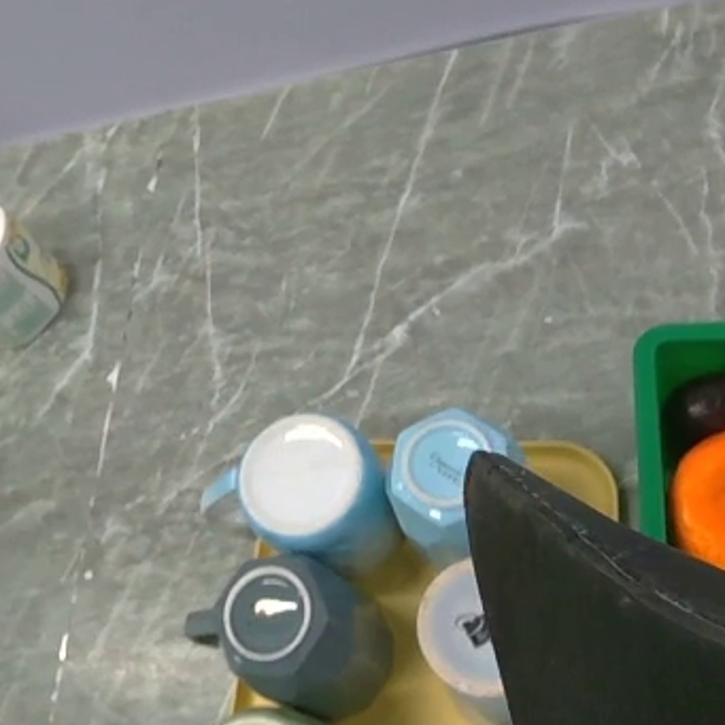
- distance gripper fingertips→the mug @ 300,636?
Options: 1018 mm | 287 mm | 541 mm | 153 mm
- 287 mm
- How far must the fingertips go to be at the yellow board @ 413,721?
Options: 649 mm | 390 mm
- 390 mm
